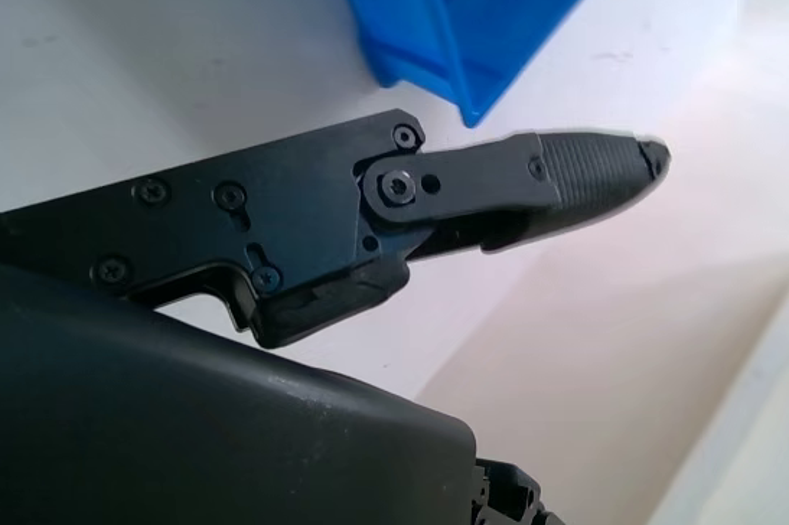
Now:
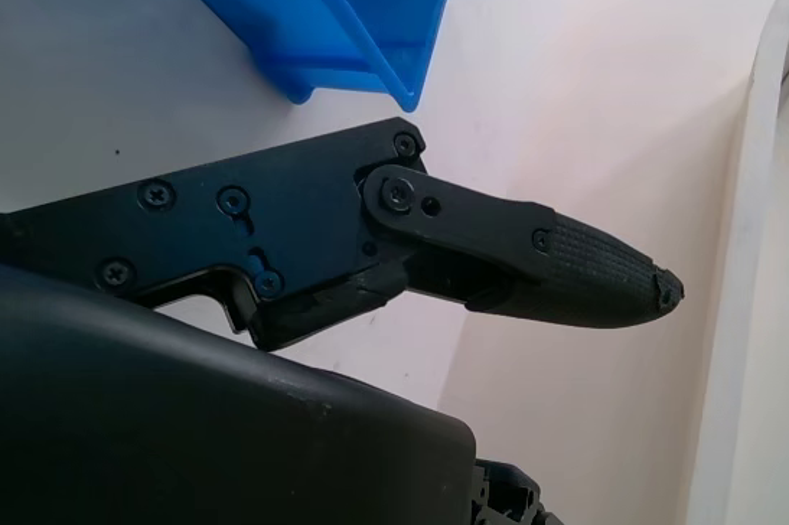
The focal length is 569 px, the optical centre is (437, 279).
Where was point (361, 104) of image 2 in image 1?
[435, 108]
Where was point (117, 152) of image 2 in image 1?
[214, 62]
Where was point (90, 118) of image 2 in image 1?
[204, 27]
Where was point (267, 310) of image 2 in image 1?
on the gripper
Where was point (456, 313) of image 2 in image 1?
[456, 336]
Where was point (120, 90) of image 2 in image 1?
[238, 15]
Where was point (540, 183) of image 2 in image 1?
[587, 259]
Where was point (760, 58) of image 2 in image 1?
out of view
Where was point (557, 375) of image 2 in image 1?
[530, 439]
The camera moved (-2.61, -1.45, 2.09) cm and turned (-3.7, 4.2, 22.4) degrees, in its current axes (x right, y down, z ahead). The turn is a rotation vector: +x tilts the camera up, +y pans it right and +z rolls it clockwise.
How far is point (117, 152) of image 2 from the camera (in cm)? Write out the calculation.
In image 1: (214, 62)
Lens distortion: small
Corrected for the turn = (214, 62) rotated by (3.7, -4.2, -22.4) degrees = (81, 128)
Shift in x = 81 - 117 = -36 px
Pixels from centre = 81 - 437 = -356 px
Depth = (focal length * move right - pixels from centre * move ahead) / shift = (569 * (-2.61) - (-356) * 2.09) / (-36) = (-1485.09 - (-744.04)) / (-36) = -741.05 / (-36) = 20.6 cm
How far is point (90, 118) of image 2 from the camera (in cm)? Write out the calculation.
In image 1: (204, 27)
Lens distortion: small
Corrected for the turn = (204, 27) rotated by (3.7, -4.2, -22.4) degrees = (55, 97)
Shift in x = 55 - 90 = -35 px
Pixels from centre = 55 - 437 = -382 px
Depth = (focal length * move right - pixels from centre * move ahead) / shift = (569 * (-2.61) - (-382) * 2.09) / (-35) = (-1485.09 - (-798.38)) / (-35) = -686.71 / (-35) = 19.6 cm
